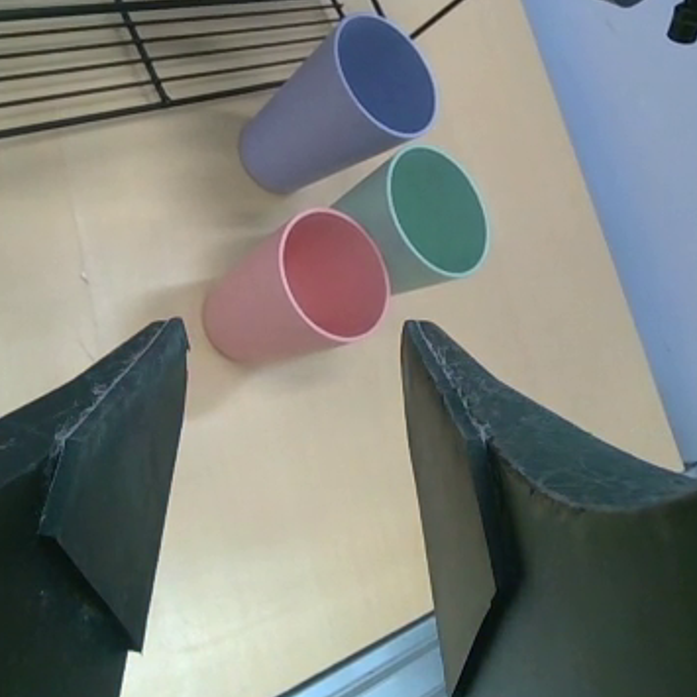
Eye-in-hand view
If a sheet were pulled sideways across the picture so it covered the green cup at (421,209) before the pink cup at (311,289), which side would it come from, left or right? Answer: right
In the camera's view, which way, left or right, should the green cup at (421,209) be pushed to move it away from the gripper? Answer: right
